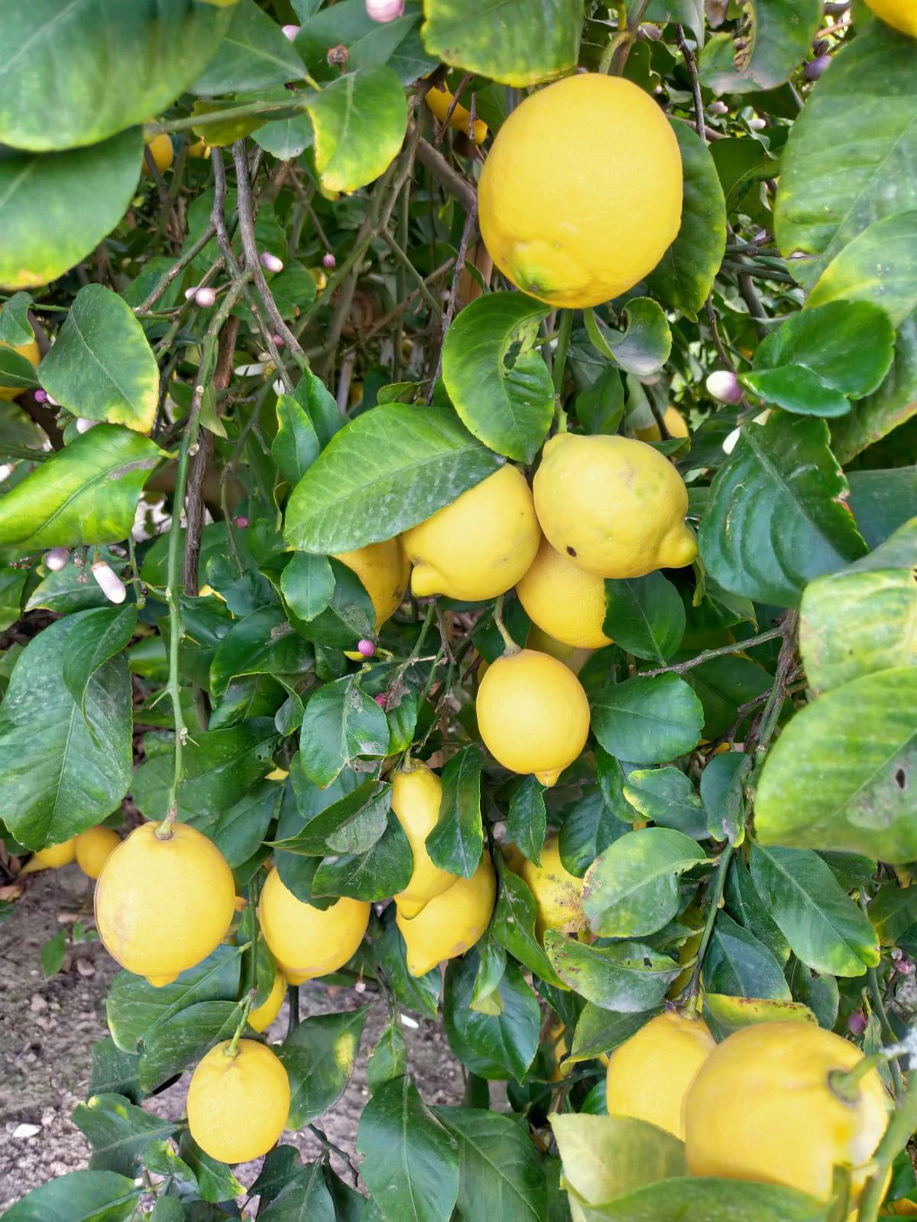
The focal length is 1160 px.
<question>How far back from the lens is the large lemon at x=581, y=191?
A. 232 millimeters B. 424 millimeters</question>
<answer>B</answer>
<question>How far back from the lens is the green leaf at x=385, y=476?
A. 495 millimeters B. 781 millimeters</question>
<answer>A</answer>
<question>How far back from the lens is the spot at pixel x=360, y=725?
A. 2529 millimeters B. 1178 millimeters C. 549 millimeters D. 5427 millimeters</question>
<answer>C</answer>
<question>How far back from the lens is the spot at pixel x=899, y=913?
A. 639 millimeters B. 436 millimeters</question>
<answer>A</answer>
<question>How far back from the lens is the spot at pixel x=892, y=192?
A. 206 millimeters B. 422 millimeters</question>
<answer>B</answer>
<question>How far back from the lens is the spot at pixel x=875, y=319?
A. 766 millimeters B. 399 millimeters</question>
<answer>B</answer>
